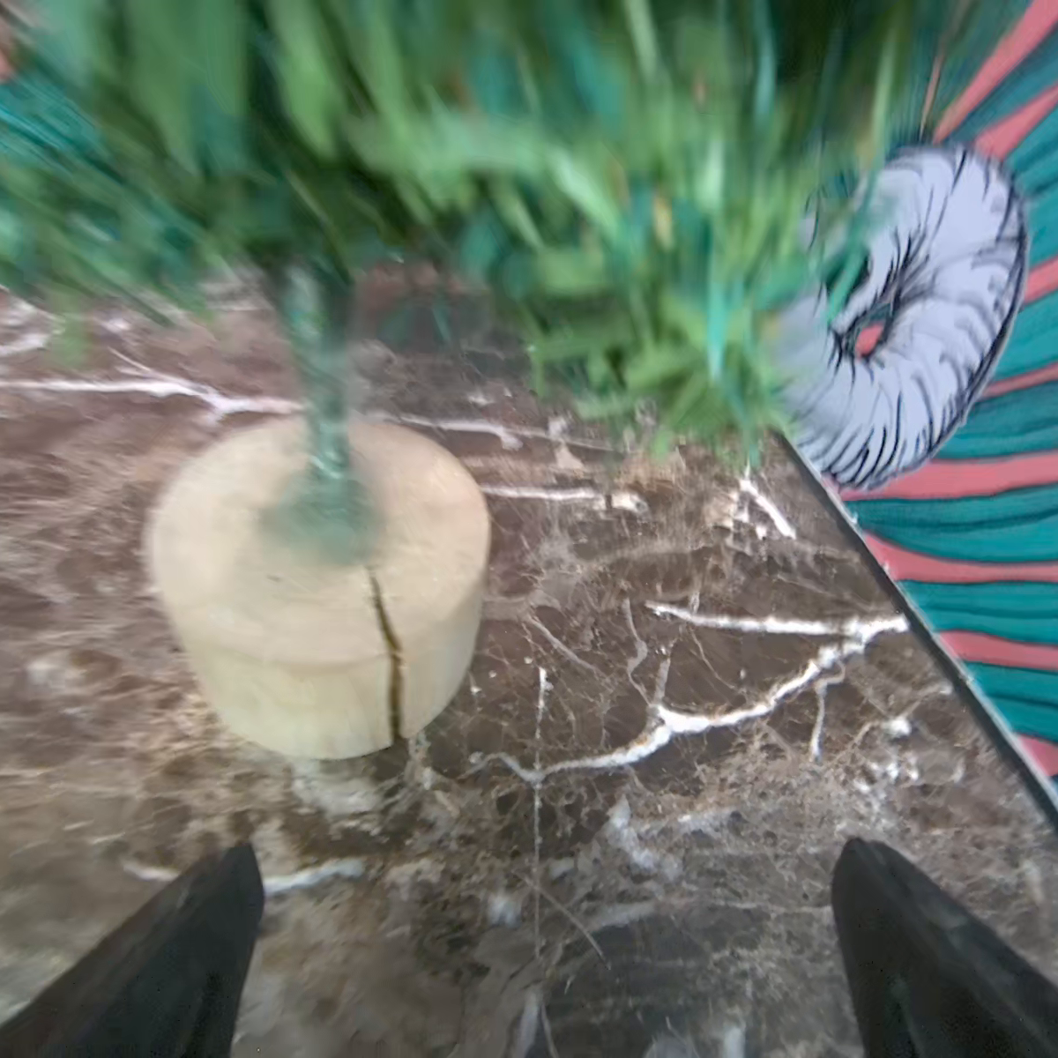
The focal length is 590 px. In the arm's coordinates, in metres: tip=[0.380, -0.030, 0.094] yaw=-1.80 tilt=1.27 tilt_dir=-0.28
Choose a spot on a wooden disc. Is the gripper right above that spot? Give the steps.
Wooden disc: pixel (277, 619)
Going straight down, the gripper lands at: (485, 996)
Offset right in the image ≈ -0.065 m
Offset up in the image ≈ 0.062 m
Image right, in the arm's axes = (cos(yaw), sin(yaw)) = (cos(-1.80), sin(-1.80)) = (-0.227, -0.974)
Image up, in the arm's axes = (-sin(yaw), cos(yaw)) = (0.974, -0.227)
Move = offset right × image right + offset up × image up = -0.065 × (-0.227, -0.974) + 0.062 × (0.974, -0.227) = (0.075, 0.049) m
Goal = tip + move = (0.380, -0.030) + (0.075, 0.049) = (0.455, 0.019) m
Length of the move = √(0.075² + 0.049²) = 0.090 m
Lined up (within 0.02 m)? 0.090 ≥ 0.02, so no
